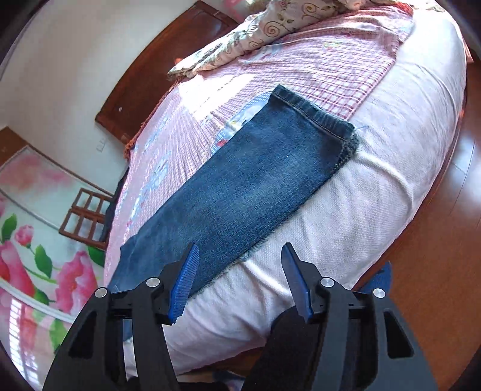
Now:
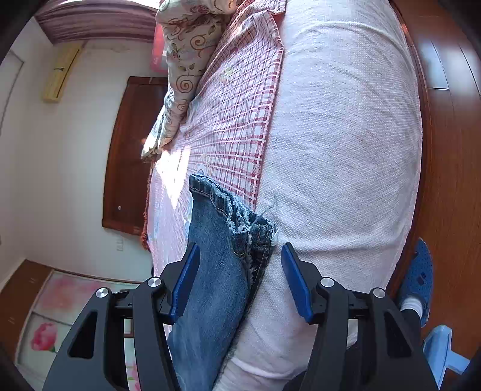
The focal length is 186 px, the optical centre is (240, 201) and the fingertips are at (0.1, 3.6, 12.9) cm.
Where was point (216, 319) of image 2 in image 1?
[254, 208]
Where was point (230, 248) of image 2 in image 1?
[307, 146]
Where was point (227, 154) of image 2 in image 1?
[321, 89]
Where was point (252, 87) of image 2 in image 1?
[360, 64]
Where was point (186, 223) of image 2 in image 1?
[224, 128]
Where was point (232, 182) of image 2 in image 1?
[321, 106]
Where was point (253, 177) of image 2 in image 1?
[351, 109]
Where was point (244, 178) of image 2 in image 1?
[339, 107]
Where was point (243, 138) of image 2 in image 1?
[345, 86]
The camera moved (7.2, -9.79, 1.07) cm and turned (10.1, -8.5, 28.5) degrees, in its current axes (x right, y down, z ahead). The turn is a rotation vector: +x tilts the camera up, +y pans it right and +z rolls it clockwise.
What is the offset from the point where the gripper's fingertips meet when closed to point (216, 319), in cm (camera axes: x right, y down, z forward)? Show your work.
In image 1: (254, 208)
Lens distortion: too large to triangulate
Depth by eye ≈ 16.3 cm
Right of the camera ≈ -2.5 cm
Down from the camera ≈ 12.2 cm
From the fingertips = (right, down, depth) − fingertips = (-2.5, 12.2, 16.3) − (0.1, 3.6, 12.9) = (-2.6, 8.6, 3.4) cm
Between the fingers? no
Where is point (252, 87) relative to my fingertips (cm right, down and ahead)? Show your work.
In image 1: (360, 64)
Lens distortion: too large to triangulate
Depth by eye ≈ 16.3 cm
Right of the camera ≈ 1.1 cm
Down from the camera ≈ -11.6 cm
From the fingertips = (right, down, depth) − fingertips = (1.1, -11.6, 16.3) − (0.1, 3.6, 12.9) = (1.0, -15.2, 3.4) cm
Between the fingers? no
